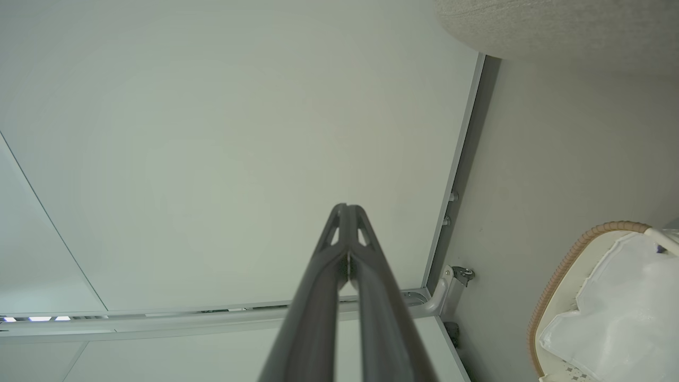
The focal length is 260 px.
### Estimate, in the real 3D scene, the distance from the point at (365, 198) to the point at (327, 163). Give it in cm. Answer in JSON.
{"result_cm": 16.9}

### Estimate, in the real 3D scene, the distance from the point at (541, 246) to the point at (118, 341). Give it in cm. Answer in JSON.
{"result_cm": 125.2}

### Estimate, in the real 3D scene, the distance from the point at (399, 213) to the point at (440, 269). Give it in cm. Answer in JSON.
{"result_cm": 34.6}

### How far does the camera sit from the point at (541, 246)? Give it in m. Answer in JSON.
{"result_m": 0.575}

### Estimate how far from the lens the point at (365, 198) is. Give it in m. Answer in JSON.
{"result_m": 0.803}

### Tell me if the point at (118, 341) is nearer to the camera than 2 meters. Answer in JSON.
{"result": true}

